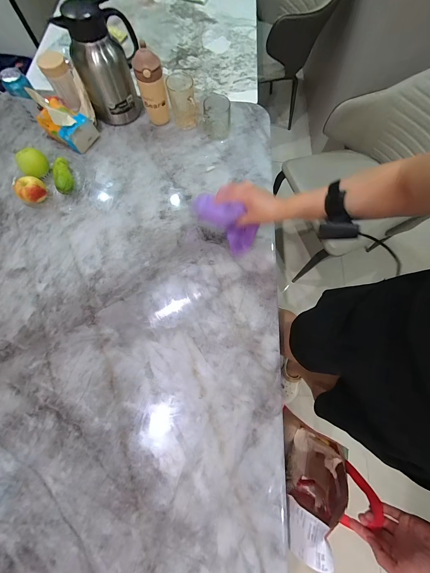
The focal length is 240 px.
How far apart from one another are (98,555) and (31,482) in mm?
186

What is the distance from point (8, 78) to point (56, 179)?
1.083 ft

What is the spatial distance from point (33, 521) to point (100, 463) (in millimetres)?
141

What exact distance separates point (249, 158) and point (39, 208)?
617 mm

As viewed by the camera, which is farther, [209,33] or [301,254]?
[301,254]

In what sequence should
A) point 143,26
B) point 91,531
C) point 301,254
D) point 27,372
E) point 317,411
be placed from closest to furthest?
point 91,531 → point 27,372 → point 317,411 → point 143,26 → point 301,254

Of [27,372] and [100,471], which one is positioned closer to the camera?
[100,471]

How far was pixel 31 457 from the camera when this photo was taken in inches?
20.59

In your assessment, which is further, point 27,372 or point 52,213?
point 52,213

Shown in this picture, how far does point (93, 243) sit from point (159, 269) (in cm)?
19.3

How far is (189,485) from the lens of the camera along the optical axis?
502mm

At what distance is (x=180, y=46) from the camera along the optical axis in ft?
2.975

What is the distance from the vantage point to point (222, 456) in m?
0.514

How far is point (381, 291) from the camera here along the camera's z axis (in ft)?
1.449

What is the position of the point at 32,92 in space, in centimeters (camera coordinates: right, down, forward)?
(-47.1, -50.3, 63.1)

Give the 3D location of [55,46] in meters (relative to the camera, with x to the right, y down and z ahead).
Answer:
(-0.530, -0.807, 0.805)

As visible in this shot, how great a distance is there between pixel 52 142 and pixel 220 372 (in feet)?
2.793

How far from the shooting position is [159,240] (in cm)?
65.4

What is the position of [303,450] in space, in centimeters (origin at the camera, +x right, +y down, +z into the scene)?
(29.6, 54.7, 81.8)

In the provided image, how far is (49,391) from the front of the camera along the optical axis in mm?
557

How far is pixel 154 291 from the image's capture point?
610 millimetres

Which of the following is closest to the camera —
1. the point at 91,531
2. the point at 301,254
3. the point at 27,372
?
the point at 91,531

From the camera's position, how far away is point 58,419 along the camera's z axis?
543mm
